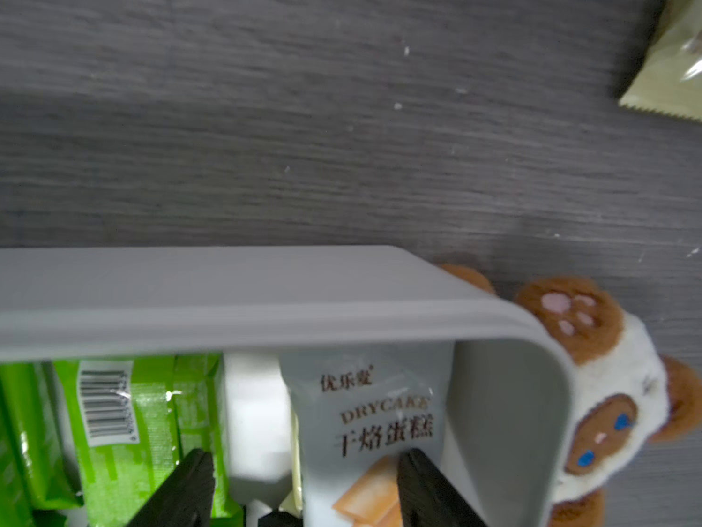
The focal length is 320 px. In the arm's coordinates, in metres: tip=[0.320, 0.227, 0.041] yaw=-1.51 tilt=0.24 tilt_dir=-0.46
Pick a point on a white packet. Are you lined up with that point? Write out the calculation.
White packet: at (369, 429)
Spot straight below the gripper: (317, 462)
Error right in the image ≈ 0.014 m
Error up in the image ≈ 0.014 m
Image right, in the arm's axes = (cos(yaw), sin(yaw)) = (cos(-1.51), sin(-1.51)) = (0.061, -0.998)
Image up, in the arm's axes = (-sin(yaw), cos(yaw)) = (0.998, 0.061)
Move = error right * image right + error up * image up = 0.014 * (0.061, -0.998) + 0.014 * (0.998, 0.061) = (0.015, -0.013) m
New position = tip + move = (0.320, 0.227) + (0.015, -0.013) = (0.335, 0.214) m
Length of the move = sqrt(0.015^2 + (-0.013)^2) = 0.01985 m
Lined up (within 0.02 m)? 0.01985 < 0.02, so yes
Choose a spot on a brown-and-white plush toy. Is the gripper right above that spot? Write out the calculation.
Brown-and-white plush toy: at (609, 388)
Spot straight below the gripper: (317, 462)
Error right in the image ≈ 0.089 m
Error up in the image ≈ 0.020 m
Image right, in the arm's axes = (cos(yaw), sin(yaw)) = (cos(-1.51), sin(-1.51)) = (0.061, -0.998)
Image up, in the arm's axes = (-sin(yaw), cos(yaw)) = (0.998, 0.061)
Move = error right * image right + error up * image up = 0.089 * (0.061, -0.998) + 0.020 * (0.998, 0.061) = (0.025, -0.088) m
New position = tip + move = (0.320, 0.227) + (0.025, -0.088) = (0.345, 0.139) m
Length of the move = sqrt(0.025^2 + (-0.088)^2) = 0.091 m
Lined up (within 0.02 m)? 0.091 >= 0.02, so no
